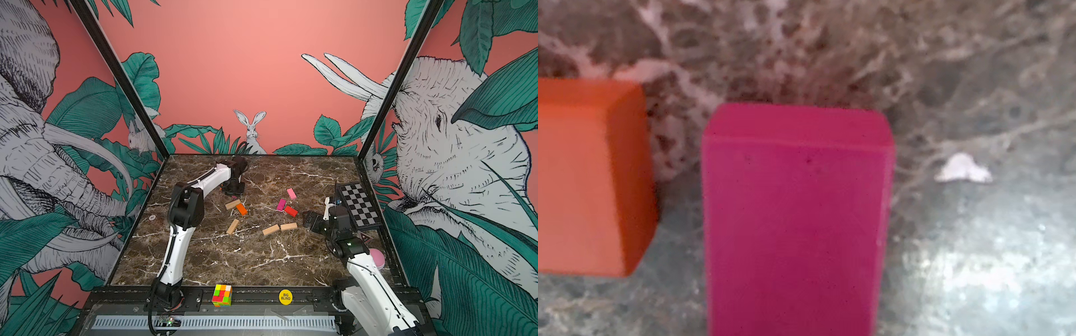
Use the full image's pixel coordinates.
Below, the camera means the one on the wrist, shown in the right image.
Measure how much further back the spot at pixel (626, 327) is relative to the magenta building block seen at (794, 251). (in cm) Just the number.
2.9

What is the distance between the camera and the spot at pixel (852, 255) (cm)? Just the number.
7.3

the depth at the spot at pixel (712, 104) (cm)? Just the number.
7.9

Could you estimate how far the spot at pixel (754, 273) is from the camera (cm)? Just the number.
7.5

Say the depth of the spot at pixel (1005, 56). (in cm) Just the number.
7.3

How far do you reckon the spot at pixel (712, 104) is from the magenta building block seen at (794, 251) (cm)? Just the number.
2.8

